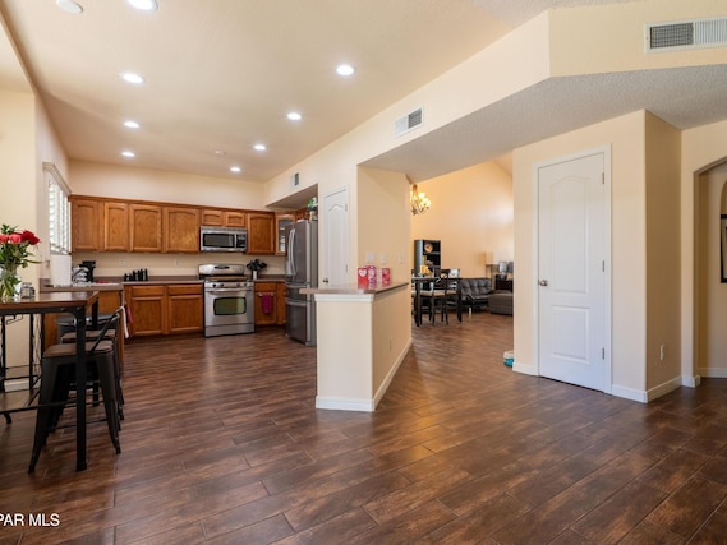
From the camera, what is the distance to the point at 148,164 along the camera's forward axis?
6.21 meters

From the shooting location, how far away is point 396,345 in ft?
13.6

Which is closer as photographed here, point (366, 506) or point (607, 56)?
point (366, 506)

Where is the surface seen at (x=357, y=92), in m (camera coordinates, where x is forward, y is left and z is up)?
(3.58, 0.05, 1.69)

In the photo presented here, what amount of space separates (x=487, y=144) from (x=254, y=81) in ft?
7.36

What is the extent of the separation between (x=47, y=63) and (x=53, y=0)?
96 centimetres

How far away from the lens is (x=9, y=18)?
103 inches

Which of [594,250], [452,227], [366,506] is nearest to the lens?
[366,506]

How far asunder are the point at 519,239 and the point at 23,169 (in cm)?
472

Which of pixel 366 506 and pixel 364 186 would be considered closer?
pixel 366 506

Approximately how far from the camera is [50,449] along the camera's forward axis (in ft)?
7.77

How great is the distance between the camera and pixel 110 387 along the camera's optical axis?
91.5 inches

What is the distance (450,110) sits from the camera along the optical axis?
315 cm

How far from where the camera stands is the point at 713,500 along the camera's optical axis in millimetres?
1713

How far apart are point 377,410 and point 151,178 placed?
227 inches

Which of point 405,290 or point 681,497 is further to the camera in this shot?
point 405,290

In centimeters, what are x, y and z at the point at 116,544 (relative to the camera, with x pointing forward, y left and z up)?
(154, 96, -107)

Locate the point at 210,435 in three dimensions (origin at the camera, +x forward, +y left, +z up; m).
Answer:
(2.53, 1.00, -1.07)

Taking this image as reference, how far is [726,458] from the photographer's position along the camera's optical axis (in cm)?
208

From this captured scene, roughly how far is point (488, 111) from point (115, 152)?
5249mm

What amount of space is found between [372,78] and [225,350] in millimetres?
3803

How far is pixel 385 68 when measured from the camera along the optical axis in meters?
3.14

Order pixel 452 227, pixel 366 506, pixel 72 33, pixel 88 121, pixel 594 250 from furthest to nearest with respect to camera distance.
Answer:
pixel 452 227 > pixel 88 121 > pixel 594 250 > pixel 72 33 > pixel 366 506
